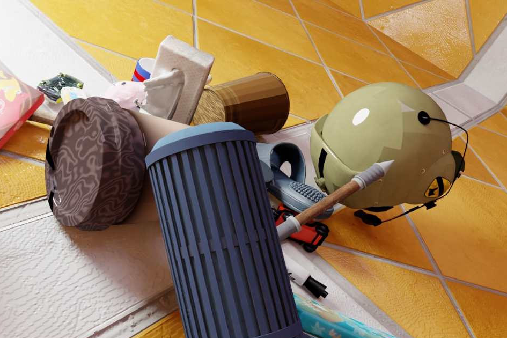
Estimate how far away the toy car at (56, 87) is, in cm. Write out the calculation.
Edges: (46, 97), (78, 79)
Physical size ≈ 6.5 cm
Size in the image = √((78 − 46)² + (97 − 79)²) = 37 px
Focal length ≈ 490 px
Distance from the camera = focal length × physical size ÷ size in the image = 490 × 6.5 ÷ 37 = 86.1 cm
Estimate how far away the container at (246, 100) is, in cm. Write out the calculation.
Edges: (196, 108), (289, 107)
Physical size ≈ 18.9 cm
Size in the image = √((289 − 196)² + (108 − 107)²) = 93 px
Distance from the camera = focal length × physical size ÷ size in the image = 490 × 18.9 ÷ 93 = 99.6 cm
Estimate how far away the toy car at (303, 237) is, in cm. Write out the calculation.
Edges: (273, 208), (327, 236)
Physical size ≈ 10.1 cm
Size in the image = √((327 − 273)² + (236 − 208)²) = 61 px
Distance from the camera = focal length × physical size ÷ size in the image = 490 × 10.1 ÷ 61 = 81.1 cm
